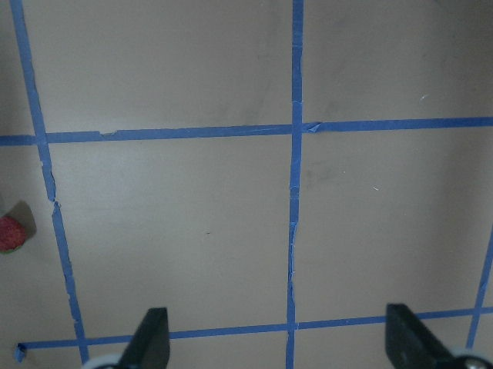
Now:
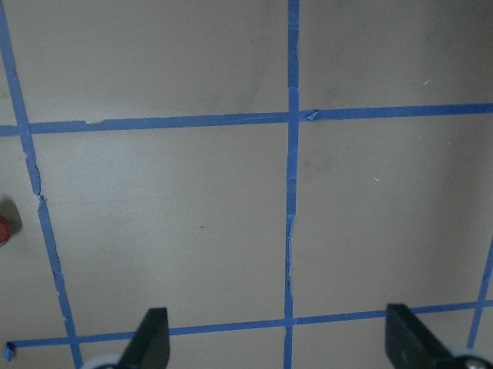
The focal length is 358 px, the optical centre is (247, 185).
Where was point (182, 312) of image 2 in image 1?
[187, 316]
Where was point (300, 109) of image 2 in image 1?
[303, 121]
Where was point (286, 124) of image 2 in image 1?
[290, 135]
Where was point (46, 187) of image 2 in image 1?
[60, 194]
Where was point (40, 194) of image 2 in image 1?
[54, 200]
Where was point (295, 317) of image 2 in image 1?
[297, 321]
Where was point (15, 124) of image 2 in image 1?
[32, 133]
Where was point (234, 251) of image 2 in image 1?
[239, 257]
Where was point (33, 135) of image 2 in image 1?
[50, 144]
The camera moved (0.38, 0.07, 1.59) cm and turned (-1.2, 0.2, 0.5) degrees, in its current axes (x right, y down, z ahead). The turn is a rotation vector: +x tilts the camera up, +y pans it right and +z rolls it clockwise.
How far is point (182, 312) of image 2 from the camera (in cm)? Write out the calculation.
In image 1: (187, 316)
Lens distortion: small
Corrected for the turn = (187, 316) rotated by (1.2, -0.2, -0.5) degrees = (187, 308)
Shift in x = 187 - 182 = 5 px, too small to triangulate
Depth ≈ 39.6 cm
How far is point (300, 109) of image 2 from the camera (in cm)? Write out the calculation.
In image 1: (303, 121)
Lens distortion: small
Corrected for the turn = (303, 121) rotated by (1.2, -0.2, -0.5) degrees = (301, 113)
Shift in y = 113 - 109 = 4 px, too small to triangulate
Depth ≈ 33.2 cm
